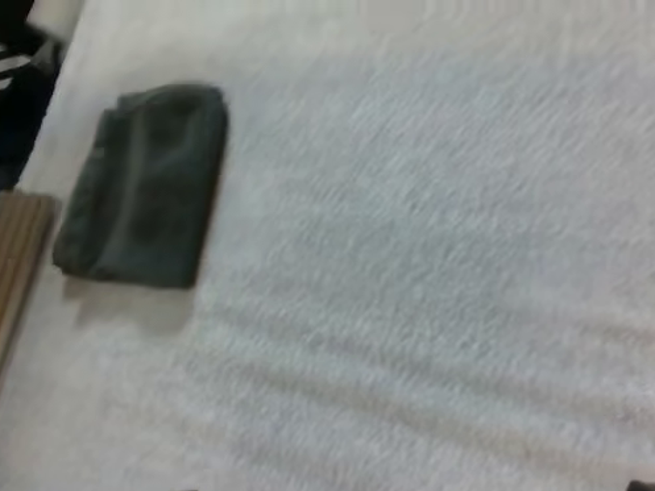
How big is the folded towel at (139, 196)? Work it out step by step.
Real span: about 15.2 cm
Edges: (120, 281), (165, 85)
Span in pixels = sqrt((165 - 120)^2 + (281 - 85)^2) = 201 px
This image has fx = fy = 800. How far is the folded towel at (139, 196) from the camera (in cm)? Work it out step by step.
Depth = focal length * real span / span in pixels = 800 * 15.2 / 201 = 60.5 cm
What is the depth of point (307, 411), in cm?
49.0
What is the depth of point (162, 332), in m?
0.58
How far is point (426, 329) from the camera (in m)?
0.46
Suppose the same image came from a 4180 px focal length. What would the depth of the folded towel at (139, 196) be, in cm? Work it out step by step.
Depth = focal length * real span / span in pixels = 4180 * 15.2 / 201 = 316.1 cm
